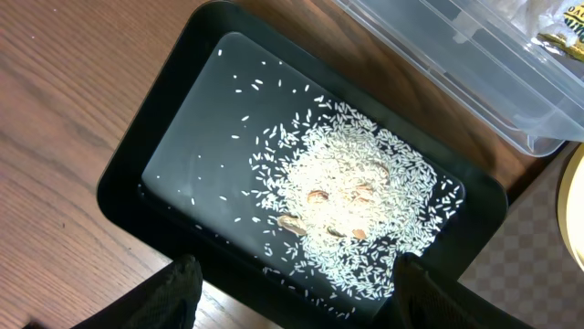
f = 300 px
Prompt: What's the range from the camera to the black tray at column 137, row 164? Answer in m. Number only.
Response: 0.248

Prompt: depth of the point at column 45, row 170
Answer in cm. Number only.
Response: 26.6

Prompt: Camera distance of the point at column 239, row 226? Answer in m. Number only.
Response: 0.264

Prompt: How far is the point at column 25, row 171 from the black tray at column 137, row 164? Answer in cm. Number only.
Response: 11.5

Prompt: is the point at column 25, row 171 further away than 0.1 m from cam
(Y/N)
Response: Y

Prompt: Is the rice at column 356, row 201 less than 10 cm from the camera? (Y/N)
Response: N

